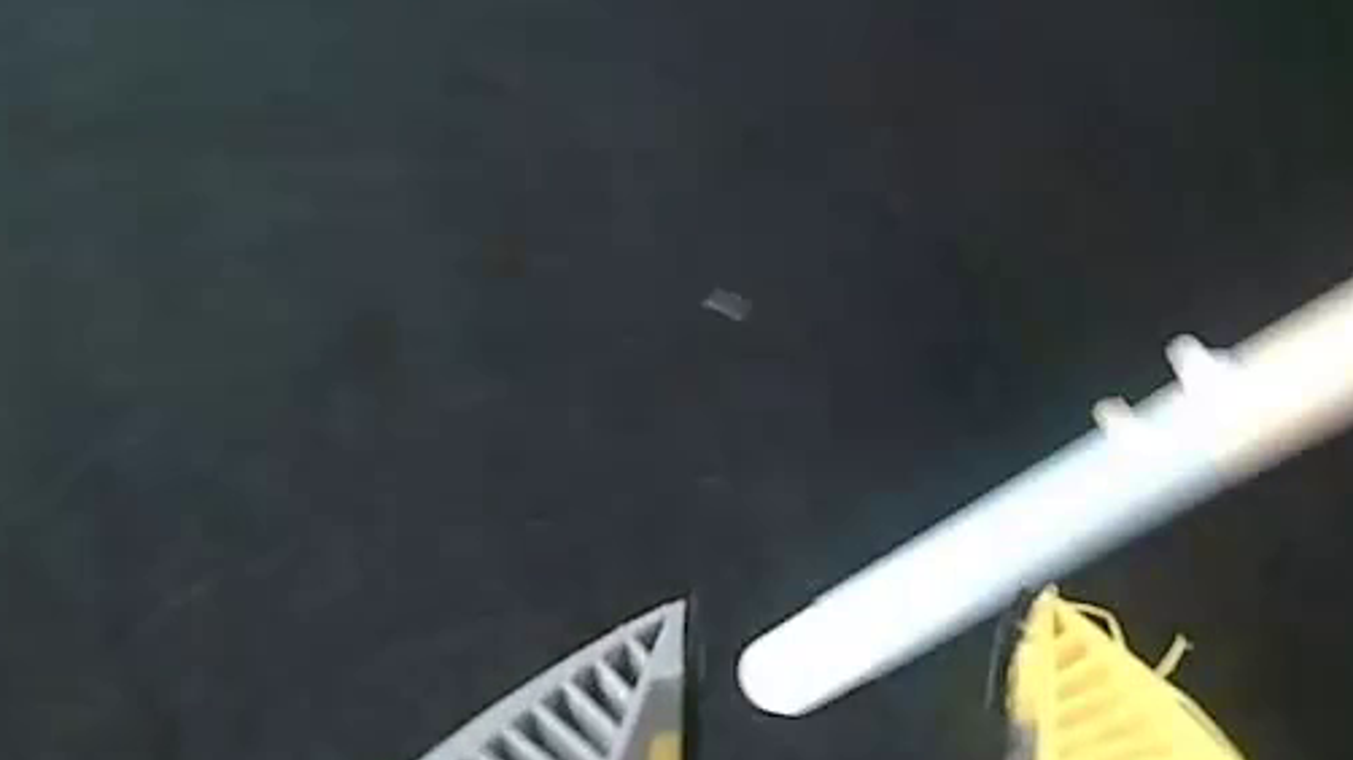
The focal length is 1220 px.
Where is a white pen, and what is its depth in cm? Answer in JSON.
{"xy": [1216, 421], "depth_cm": 17.7}
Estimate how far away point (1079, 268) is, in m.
0.185
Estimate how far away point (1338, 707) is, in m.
0.170
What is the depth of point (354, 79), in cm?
21.1
